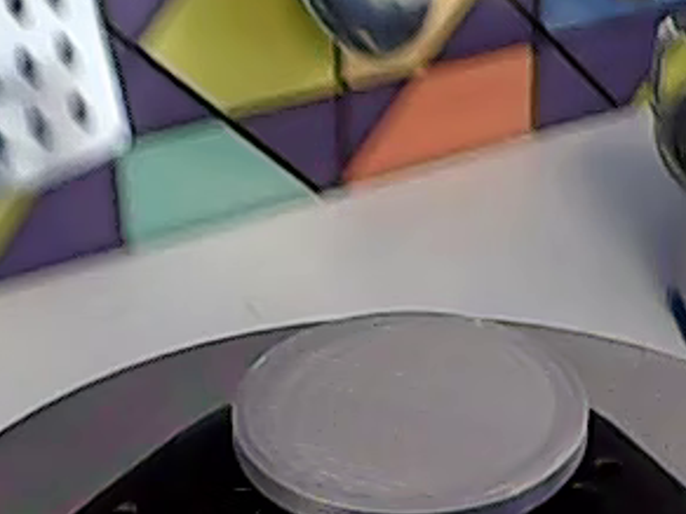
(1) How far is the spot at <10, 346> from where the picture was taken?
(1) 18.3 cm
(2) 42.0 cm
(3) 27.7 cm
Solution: (3) 27.7 cm
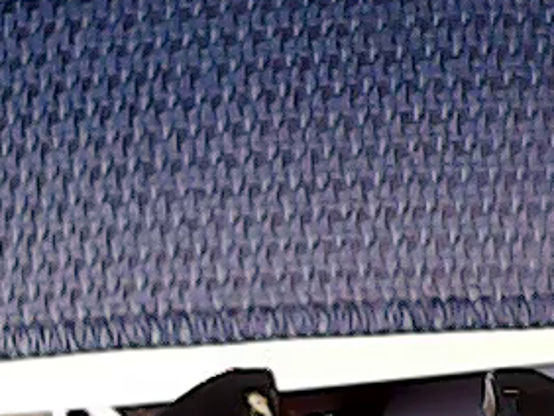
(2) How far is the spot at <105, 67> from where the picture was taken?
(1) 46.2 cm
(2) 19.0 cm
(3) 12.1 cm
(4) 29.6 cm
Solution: (4) 29.6 cm
